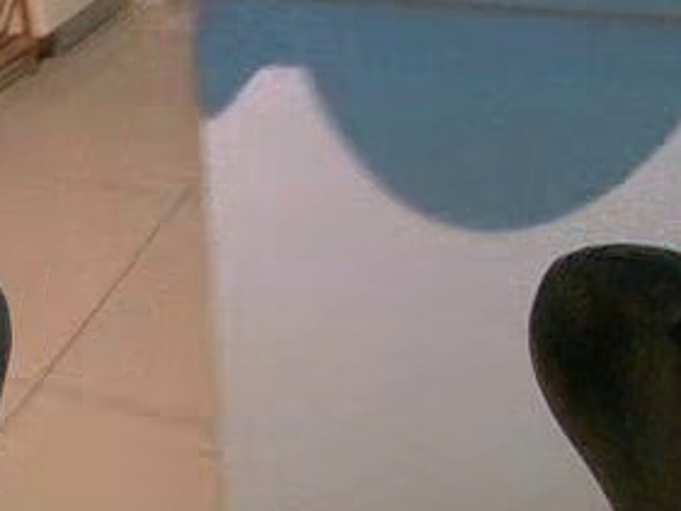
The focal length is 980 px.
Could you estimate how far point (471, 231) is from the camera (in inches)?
19.87

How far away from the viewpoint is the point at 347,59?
1.541 feet

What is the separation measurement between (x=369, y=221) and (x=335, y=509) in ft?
0.726

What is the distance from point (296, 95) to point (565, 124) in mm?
126

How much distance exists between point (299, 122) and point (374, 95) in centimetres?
4.2

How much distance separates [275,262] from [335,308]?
42 mm

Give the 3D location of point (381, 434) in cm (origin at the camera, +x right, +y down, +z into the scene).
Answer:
(2.3, 10.5, 59.7)

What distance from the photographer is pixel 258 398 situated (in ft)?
1.996

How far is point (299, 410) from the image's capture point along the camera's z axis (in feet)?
1.983

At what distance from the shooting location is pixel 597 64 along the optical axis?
44.1 cm

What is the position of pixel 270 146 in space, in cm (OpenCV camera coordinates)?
(-3.7, -5.6, 50.8)

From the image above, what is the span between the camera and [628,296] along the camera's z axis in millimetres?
93

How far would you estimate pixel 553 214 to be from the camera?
487mm

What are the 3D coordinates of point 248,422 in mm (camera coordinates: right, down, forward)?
(-58, 104, 622)

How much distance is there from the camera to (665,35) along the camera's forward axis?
42.6 cm

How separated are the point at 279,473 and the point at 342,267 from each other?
0.173 meters

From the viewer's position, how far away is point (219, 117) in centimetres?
50.6

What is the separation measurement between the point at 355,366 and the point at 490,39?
0.695 ft
